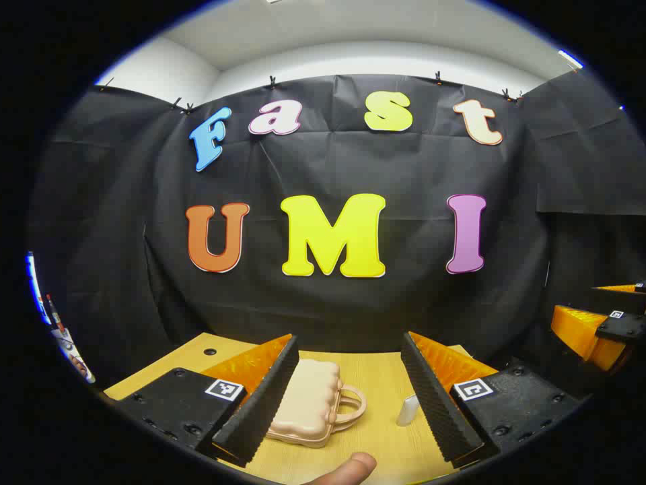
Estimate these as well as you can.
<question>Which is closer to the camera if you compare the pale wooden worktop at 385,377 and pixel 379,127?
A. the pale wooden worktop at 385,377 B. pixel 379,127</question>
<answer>A.</answer>
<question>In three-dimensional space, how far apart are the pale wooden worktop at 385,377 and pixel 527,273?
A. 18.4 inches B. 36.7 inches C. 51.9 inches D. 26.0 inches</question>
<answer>D.</answer>
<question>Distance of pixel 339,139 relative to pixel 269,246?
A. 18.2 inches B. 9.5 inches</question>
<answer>A.</answer>
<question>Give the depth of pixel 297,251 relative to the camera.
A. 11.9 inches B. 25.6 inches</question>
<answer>B.</answer>
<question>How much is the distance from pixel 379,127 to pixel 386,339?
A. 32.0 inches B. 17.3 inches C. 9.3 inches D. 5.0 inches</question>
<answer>A.</answer>
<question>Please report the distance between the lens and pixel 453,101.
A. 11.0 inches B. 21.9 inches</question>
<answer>B.</answer>
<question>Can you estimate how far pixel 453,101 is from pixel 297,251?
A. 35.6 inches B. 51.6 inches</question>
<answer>A.</answer>
